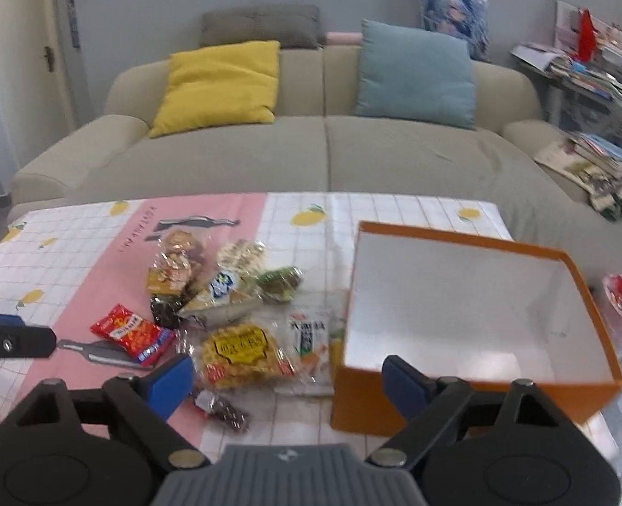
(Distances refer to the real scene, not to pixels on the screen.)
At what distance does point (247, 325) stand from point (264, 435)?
4.89 inches

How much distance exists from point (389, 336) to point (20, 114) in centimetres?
291.7

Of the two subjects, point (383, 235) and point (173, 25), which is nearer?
point (383, 235)

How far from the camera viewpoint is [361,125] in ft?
3.501

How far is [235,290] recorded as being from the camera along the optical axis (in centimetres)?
38.9

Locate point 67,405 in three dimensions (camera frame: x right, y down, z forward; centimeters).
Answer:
(-5.9, 3.6, 6.2)

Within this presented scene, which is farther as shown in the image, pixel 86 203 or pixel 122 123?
pixel 122 123

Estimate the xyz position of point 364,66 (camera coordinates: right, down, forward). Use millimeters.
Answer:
(201, -677, 1114)

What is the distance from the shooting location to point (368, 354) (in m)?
0.387

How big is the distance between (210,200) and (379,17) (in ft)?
3.817

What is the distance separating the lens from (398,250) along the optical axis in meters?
0.424

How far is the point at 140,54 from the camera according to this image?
1303 millimetres

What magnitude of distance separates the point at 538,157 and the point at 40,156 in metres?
1.707

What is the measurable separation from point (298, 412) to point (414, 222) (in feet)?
1.382

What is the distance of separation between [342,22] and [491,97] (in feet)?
2.276

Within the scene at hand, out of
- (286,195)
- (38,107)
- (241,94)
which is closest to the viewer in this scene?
(286,195)

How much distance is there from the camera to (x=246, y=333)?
14.24 inches

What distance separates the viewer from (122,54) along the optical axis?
129.3 cm

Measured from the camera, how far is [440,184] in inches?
29.70

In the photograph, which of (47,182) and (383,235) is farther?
(47,182)

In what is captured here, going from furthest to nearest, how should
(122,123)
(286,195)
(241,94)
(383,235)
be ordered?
(122,123) > (241,94) > (286,195) > (383,235)

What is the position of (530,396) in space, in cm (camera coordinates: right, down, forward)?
(6.1, 3.7, 7.4)

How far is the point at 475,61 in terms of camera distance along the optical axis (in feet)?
3.884
